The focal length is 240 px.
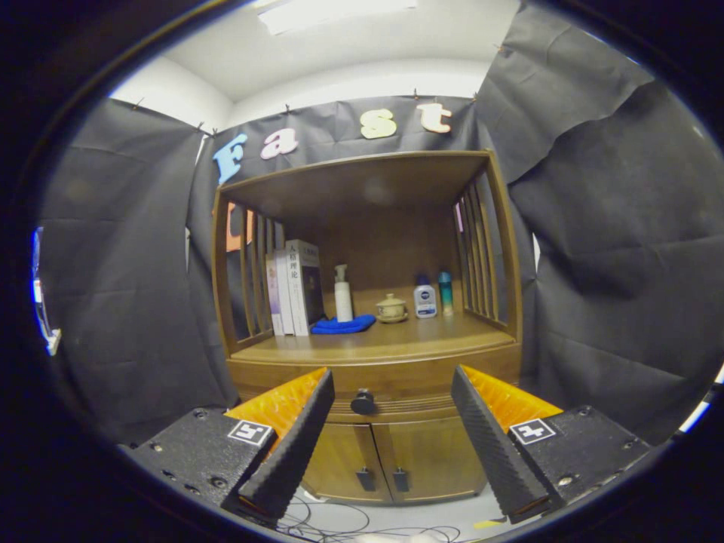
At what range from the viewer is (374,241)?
28.67 inches

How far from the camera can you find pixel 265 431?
65 millimetres

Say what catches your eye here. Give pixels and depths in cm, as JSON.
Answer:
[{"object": "small lidded pot", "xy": [391, 308], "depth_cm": 63.2}, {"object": "dark round knob", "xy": [363, 401], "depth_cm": 32.0}, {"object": "teal bottle", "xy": [445, 292], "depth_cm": 67.5}, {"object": "countertop stand books", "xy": [295, 286], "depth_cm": 58.8}, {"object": "white spray bottle", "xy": [343, 294], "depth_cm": 68.6}, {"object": "blue cloth", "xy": [343, 328], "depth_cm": 57.9}]

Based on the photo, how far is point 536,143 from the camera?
2.150ft

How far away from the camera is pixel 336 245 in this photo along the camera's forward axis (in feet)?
2.435

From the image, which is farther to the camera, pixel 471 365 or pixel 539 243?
pixel 539 243

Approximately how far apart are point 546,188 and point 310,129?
129.9 cm

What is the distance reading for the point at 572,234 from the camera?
61.2cm

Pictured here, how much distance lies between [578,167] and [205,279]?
67.72 inches

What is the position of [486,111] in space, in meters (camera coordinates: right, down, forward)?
(0.650, -1.051, 0.931)

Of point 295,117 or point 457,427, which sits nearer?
point 457,427

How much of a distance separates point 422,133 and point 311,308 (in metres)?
1.184

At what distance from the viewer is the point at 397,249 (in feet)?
2.355

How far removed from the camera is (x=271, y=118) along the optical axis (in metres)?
1.214

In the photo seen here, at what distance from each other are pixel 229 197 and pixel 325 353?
0.435 m

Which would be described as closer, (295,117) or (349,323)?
(349,323)

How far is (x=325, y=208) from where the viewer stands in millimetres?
649

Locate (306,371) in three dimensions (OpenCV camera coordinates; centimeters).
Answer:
(-10.0, 19.3, 37.5)
